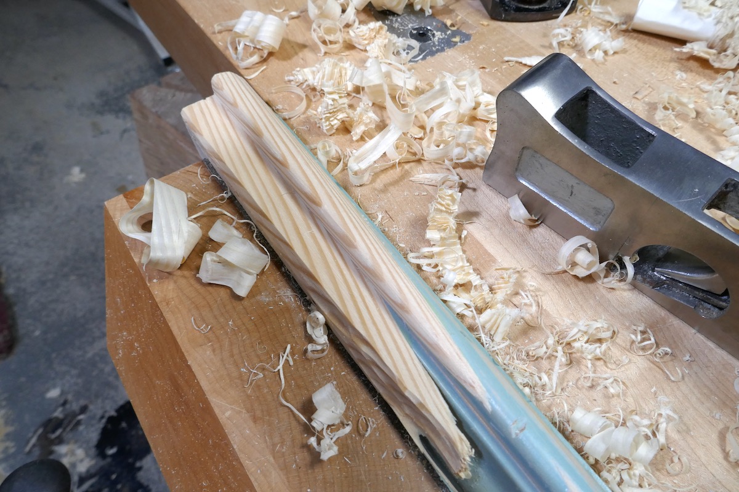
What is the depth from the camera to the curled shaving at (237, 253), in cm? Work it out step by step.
Opposite edges: (209, 230), (264, 267)
Actual size across the view ≈ 2.6 cm
Size in the image = √((264 - 209)² + (267 - 230)²) = 66 px
Focal length ≈ 510 px
Depth = focal length · actual size / size in the image = 510 · 2.6 / 66 = 20.1 cm
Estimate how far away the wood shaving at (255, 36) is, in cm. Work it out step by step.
Opposite edges: (231, 55), (286, 22)
Actual size across the view ≈ 3.4 cm
Size in the image = √((286 - 231)² + (55 - 22)²) = 64 px
Depth = focal length · actual size / size in the image = 510 · 3.4 / 64 = 27.1 cm
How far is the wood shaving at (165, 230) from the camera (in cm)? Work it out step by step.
Opposite edges: (187, 197), (141, 260)
Actual size across the view ≈ 3.1 cm
Size in the image = √((187 - 141)² + (260 - 197)²) = 78 px
Depth = focal length · actual size / size in the image = 510 · 3.1 / 78 = 20.3 cm
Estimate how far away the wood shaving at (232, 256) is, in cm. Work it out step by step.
Opposite edges: (209, 231), (265, 267)
Actual size across the view ≈ 2.6 cm
Size in the image = √((265 - 209)² + (267 - 231)²) = 67 px
Depth = focal length · actual size / size in the image = 510 · 2.6 / 67 = 19.8 cm
